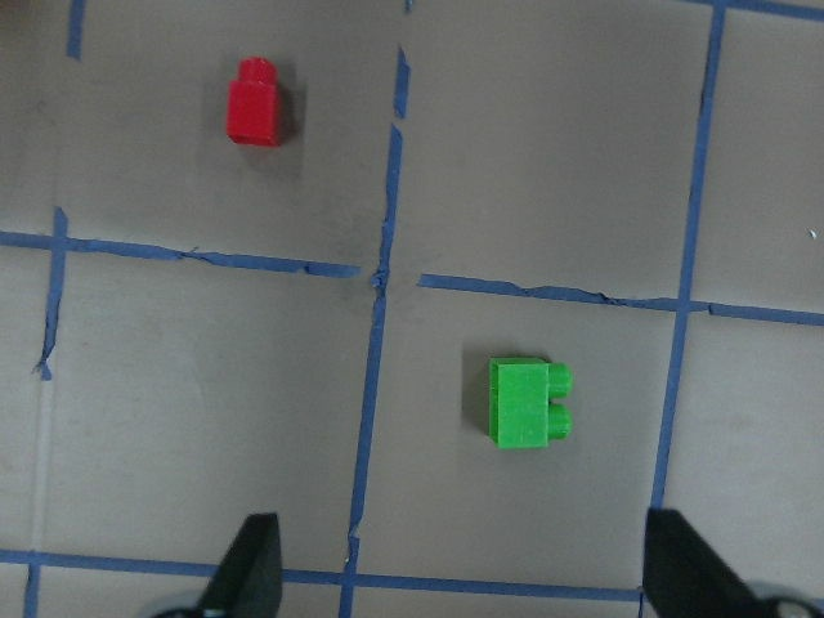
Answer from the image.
How far across, left or right, is the red block from the jaws?
Answer: left 124 mm
In the approach direction, what's the distance between the fingertips and the red block?
Answer: about 270 mm
